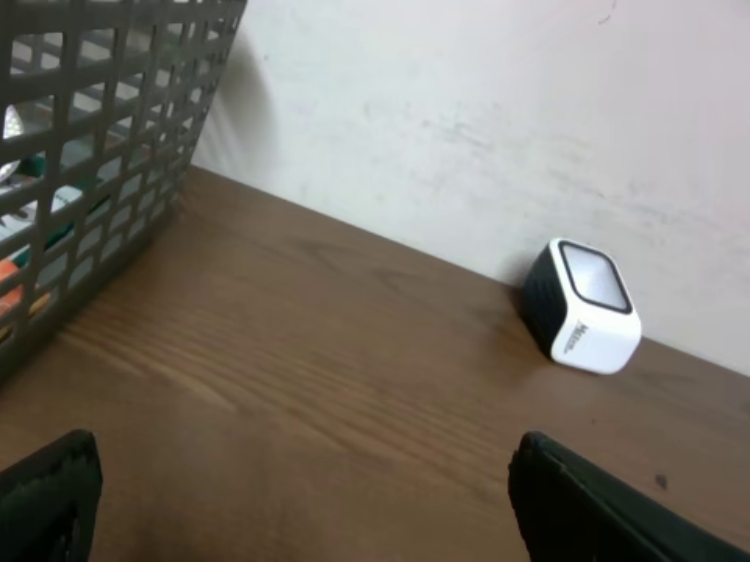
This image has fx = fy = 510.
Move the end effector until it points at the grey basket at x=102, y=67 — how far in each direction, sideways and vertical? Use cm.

Left 8.7 centimetres, then up 5.9 centimetres

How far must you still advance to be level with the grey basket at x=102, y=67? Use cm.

16.9 centimetres

